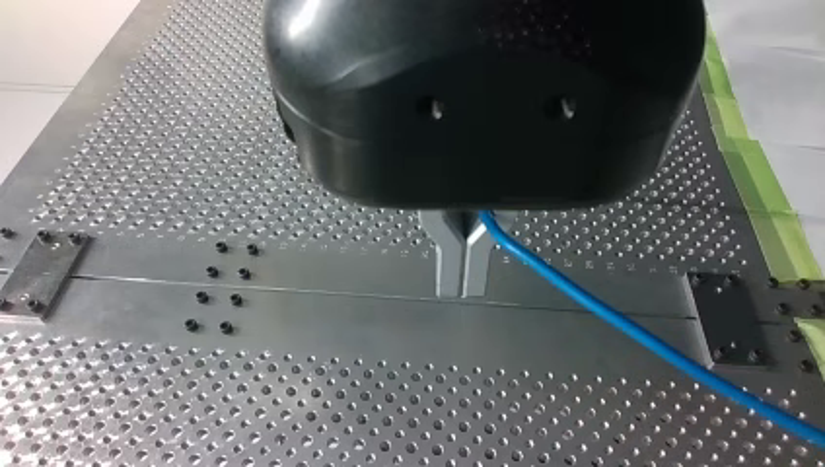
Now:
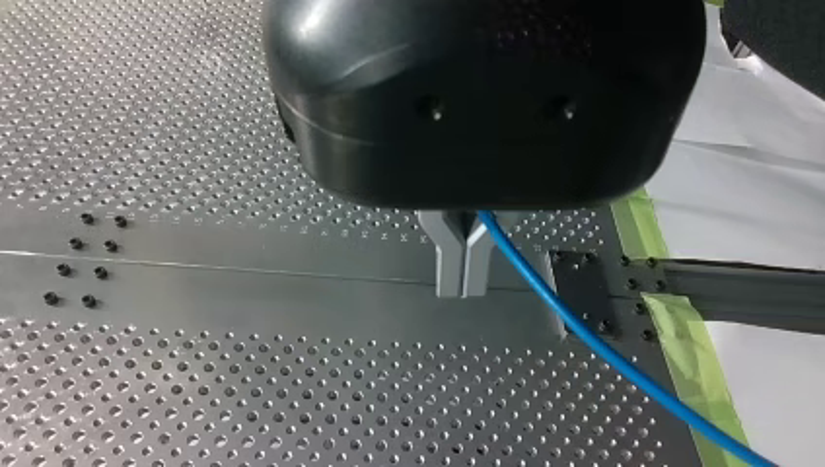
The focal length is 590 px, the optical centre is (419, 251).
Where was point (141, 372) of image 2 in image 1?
[276, 398]
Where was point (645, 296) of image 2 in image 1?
[798, 322]
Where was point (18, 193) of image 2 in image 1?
[158, 224]
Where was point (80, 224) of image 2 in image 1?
[215, 253]
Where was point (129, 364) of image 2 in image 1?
[265, 390]
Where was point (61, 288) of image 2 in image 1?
[200, 316]
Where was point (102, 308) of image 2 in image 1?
[238, 334]
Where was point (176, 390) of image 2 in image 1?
[310, 417]
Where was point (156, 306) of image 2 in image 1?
[288, 332]
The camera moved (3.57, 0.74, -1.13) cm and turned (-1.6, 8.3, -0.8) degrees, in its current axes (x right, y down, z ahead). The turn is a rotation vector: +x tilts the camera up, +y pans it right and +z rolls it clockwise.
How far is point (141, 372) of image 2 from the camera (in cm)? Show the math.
Same point in image 1: (276, 398)
Lens distortion: small
Without the rotation = (276, 398) rotated by (1.6, -8.3, 0.8) degrees = (181, 384)
Parallax in x = 181 - 141 = 40 px
Pixels from centre = 181 - 419 = -238 px
Depth = (focal length · move right - pixels from centre · move ahead) / parallax = (590 · 3.57 - (-238) · (-1.13)) / 40 = (2106.3 - 268.94) / 40 = 1837.36 / 40 = 45.9 cm
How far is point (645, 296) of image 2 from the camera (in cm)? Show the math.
Same point in image 1: (798, 322)
Lens distortion: small
Without the rotation = (798, 322) rotated by (1.6, -8.3, 0.8) degrees = (685, 305)
Parallax in x = 685 - 645 = 40 px
Pixels from centre = 685 - 419 = 266 px
Depth = (focal length · move right - pixels from centre · move ahead) / parallax = (590 · 3.57 - 266 · (-1.13)) / 40 = (2106.3 - (-300.58)) / 40 = 2406.88 / 40 = 60.2 cm
